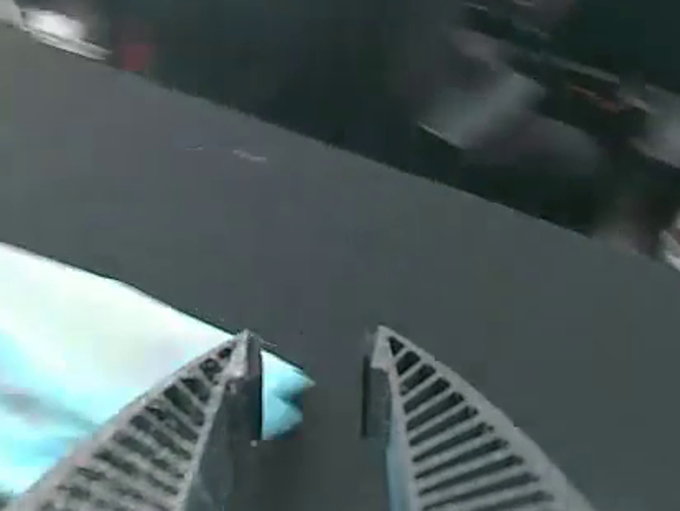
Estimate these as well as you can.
| the spot at pixel (596, 327) camera range | 0.408 metres. |
| the spot at pixel (344, 170) camera range | 0.491 metres. |
| more distant of the spot at pixel (583, 401) / the spot at pixel (12, 103) | The spot at pixel (12, 103). |
| the spot at pixel (139, 84) vs the spot at pixel (61, 221) closest | The spot at pixel (61, 221). |
| sensor-to-spot at pixel (624, 294) distance | 0.432 metres. |
| the spot at pixel (344, 170)–the spot at pixel (624, 294) distance | 0.187 metres. |
| dist the spot at pixel (12, 103) to the spot at pixel (596, 327) | 0.398 metres. |
